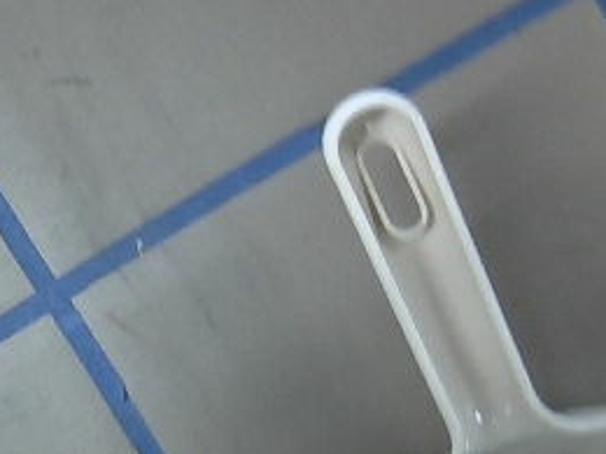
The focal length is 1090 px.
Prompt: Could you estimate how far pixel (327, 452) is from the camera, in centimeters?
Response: approximately 42.4 cm

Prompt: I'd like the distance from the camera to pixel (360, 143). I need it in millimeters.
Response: approximately 423 mm

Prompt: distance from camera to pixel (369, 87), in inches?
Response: approximately 16.6 in

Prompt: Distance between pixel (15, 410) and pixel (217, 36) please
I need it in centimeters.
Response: approximately 16.9 cm

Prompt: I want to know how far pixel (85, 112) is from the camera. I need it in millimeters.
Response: approximately 428 mm

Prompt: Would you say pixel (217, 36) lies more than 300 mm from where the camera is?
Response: yes

